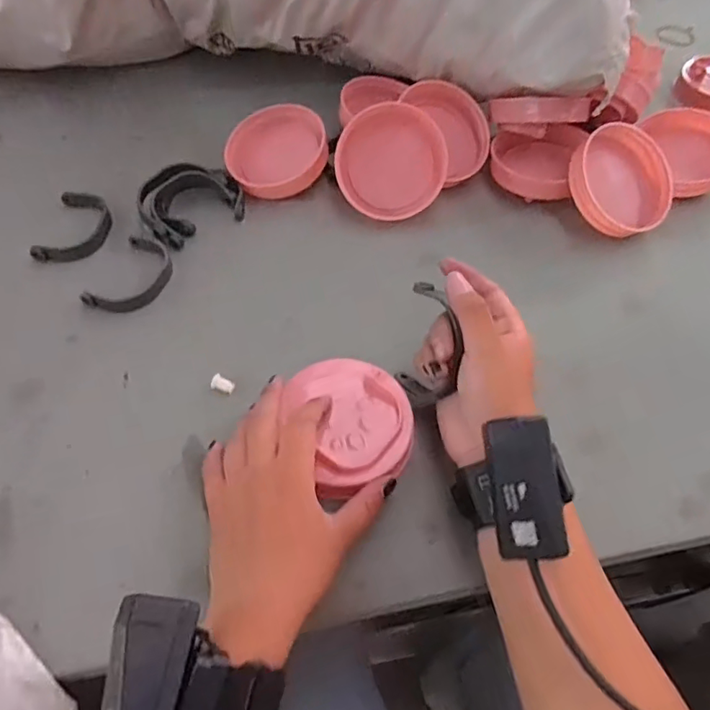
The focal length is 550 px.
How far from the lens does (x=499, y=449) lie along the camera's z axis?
11.01 inches

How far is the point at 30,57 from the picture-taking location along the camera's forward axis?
0.57m

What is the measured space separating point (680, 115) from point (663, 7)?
35.9cm

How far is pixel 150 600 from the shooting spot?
0.25m

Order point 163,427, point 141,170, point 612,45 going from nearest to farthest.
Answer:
point 163,427 → point 612,45 → point 141,170

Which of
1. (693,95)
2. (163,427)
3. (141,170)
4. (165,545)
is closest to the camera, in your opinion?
(165,545)

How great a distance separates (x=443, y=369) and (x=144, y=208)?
303 mm

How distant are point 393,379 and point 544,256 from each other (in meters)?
0.21

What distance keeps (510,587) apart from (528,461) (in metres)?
0.08

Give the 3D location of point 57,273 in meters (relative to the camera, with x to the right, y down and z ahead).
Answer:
(-0.246, -0.067, 0.457)

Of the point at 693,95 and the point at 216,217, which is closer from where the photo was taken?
the point at 216,217

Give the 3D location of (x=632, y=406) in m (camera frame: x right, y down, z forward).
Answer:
(0.204, 0.038, 0.407)

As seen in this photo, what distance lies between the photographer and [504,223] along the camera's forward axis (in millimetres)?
510

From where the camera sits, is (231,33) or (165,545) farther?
(231,33)

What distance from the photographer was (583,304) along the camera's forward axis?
0.47 metres

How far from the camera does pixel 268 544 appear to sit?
29.4 centimetres

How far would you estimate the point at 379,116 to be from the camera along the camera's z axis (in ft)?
1.55

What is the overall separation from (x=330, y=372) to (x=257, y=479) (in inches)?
3.71

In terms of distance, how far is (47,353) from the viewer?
41.7cm

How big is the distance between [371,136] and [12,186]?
0.34 m

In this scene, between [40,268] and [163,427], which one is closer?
[163,427]

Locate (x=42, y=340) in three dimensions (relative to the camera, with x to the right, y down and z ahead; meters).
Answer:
(-0.238, -0.011, 0.421)

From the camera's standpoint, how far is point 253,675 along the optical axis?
10.39 inches
